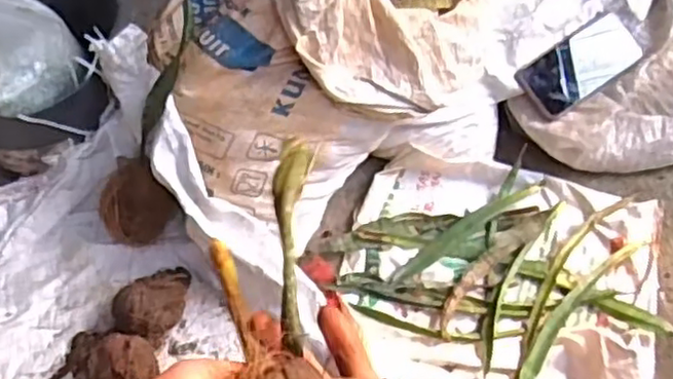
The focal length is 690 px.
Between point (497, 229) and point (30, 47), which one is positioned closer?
point (30, 47)

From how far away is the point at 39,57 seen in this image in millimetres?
737

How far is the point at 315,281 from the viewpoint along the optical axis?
78.7cm

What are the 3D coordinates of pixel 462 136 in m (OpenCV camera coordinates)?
(0.156, -0.069, 0.874)

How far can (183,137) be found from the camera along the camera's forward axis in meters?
0.730

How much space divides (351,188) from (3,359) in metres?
0.444

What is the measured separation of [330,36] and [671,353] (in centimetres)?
49.3

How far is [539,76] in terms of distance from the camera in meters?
0.873

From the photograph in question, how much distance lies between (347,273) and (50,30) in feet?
1.446

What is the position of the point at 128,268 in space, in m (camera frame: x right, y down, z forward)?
(-0.246, 0.091, 0.805)

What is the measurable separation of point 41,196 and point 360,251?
0.389 meters

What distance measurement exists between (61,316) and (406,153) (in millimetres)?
449

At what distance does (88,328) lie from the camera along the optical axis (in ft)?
2.513

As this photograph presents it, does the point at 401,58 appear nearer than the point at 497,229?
Yes

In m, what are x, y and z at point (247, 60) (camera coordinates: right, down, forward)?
(-0.095, -0.136, 0.706)

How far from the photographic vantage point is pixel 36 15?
2.512ft

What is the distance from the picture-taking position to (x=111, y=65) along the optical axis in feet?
2.383

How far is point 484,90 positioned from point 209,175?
1.184ft

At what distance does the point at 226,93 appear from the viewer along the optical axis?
72.1cm

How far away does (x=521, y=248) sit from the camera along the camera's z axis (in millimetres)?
828
